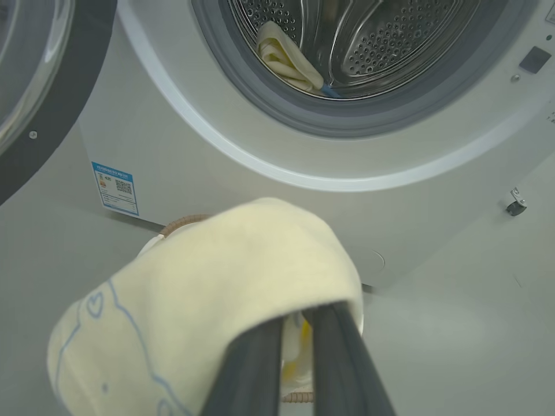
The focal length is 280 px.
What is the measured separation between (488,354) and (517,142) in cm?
50.4

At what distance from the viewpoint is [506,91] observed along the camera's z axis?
0.938ft

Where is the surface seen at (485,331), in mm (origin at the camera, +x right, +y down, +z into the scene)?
(473, 284, 610)

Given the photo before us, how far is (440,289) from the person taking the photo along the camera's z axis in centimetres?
65.4

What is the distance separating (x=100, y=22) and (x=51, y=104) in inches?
3.37

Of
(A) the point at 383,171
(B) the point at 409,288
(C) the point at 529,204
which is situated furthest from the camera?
(C) the point at 529,204

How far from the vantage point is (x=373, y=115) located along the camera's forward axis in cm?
34.0

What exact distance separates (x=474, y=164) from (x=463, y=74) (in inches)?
4.54

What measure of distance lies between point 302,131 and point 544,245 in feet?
3.552

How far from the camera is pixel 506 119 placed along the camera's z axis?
30.3 centimetres

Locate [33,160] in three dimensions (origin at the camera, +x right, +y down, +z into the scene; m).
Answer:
(-0.228, -0.045, 0.269)

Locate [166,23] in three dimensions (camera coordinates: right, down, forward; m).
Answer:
(-0.121, -0.201, 0.305)

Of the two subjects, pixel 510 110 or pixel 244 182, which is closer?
pixel 510 110

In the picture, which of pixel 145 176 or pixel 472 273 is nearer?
pixel 145 176

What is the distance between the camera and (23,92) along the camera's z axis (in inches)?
6.59

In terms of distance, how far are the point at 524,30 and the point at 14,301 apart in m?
0.736

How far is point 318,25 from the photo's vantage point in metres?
0.575

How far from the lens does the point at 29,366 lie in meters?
0.395

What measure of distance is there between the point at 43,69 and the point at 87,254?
43.1 centimetres

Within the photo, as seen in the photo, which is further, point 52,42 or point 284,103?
point 284,103

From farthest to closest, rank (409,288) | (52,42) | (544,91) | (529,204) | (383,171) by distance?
(529,204) → (409,288) → (383,171) → (544,91) → (52,42)

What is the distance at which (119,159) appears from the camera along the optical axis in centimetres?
44.1

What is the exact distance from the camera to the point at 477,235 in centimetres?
84.5
